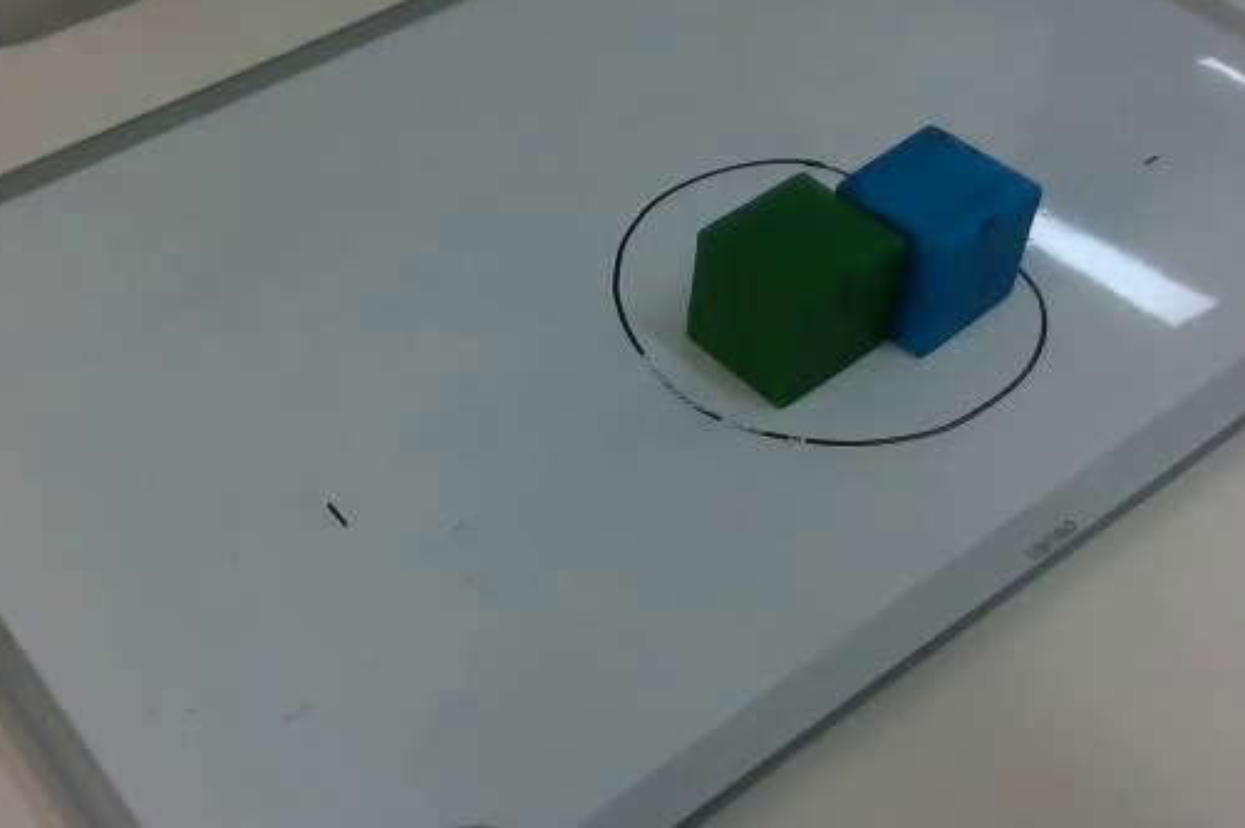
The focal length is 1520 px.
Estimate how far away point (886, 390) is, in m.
0.531
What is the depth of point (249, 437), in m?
0.528
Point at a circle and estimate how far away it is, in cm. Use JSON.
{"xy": [678, 380], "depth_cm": 53.8}
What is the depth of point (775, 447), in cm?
51.6
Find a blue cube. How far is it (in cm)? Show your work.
Pixel: (943, 234)
Edges: (891, 147), (993, 305)
Size in the image = √((993 - 891)² + (305 - 147)²) = 188 px
Actual size ≈ 6.7 cm
Depth = focal length · actual size / size in the image = 1520 · 6.7 / 188 = 54.2 cm
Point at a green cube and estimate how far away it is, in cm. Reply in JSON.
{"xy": [794, 291], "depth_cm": 49.7}
